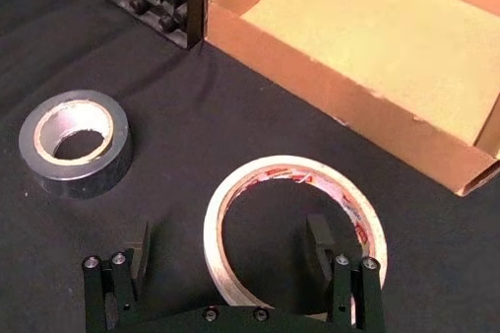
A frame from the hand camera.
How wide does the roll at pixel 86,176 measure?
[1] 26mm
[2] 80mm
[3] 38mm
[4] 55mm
[4]
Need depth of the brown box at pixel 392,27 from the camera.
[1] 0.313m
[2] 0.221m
[1]
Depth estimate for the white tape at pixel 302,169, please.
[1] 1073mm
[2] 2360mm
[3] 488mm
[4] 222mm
[4]
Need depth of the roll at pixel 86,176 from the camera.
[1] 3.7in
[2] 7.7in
[2]
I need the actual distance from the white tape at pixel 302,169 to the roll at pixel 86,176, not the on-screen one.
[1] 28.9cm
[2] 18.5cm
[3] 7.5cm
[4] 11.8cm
[4]
